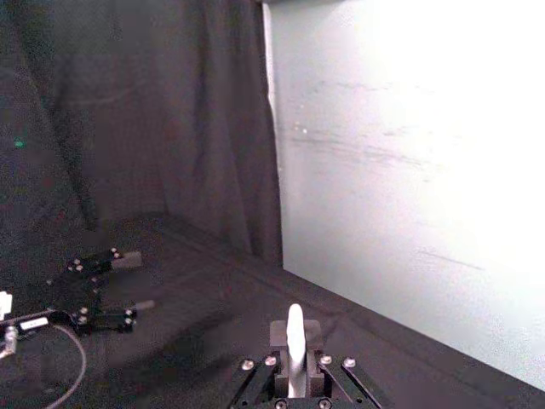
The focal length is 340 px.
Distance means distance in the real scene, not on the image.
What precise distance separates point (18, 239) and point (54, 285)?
0.456 meters

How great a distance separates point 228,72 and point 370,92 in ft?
1.128

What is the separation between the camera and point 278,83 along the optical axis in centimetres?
85.4

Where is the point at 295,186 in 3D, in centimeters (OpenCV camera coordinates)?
(6.3, -5.2, 92.3)

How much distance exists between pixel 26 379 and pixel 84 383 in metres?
0.073

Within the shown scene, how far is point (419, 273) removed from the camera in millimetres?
748

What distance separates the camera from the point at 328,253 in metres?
0.917

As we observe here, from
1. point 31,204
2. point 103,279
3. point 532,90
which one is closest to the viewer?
point 532,90

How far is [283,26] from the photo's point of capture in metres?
0.787

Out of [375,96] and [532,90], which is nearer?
[532,90]

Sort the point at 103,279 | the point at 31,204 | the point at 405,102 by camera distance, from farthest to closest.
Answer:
the point at 31,204 → the point at 405,102 → the point at 103,279

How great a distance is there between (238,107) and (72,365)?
25.41 inches

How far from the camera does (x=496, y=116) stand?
560 millimetres

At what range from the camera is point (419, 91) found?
62.9 centimetres

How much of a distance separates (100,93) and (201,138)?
245mm

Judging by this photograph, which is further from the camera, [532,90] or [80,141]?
[80,141]

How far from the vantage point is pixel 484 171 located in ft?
1.964

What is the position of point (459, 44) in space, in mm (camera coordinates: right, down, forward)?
(318, -272, 563)

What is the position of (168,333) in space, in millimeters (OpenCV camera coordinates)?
(-144, 179, 464)

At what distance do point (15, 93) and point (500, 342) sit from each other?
106.8 centimetres

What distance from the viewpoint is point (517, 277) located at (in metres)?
0.616

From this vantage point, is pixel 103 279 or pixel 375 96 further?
pixel 375 96

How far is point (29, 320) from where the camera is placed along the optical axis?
330 mm
